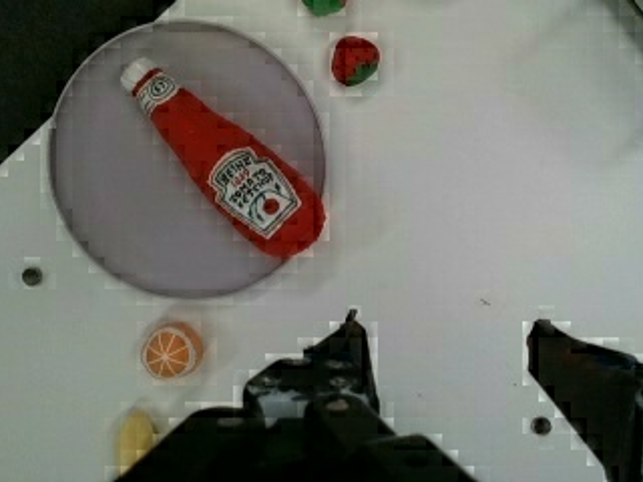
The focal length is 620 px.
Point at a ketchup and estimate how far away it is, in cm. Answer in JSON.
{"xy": [228, 173], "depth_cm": 49.6}
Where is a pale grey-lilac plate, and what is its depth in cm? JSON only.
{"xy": [117, 225], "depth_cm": 53.8}
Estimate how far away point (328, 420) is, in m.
0.104
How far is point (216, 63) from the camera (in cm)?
54.6
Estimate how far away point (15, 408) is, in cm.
55.3
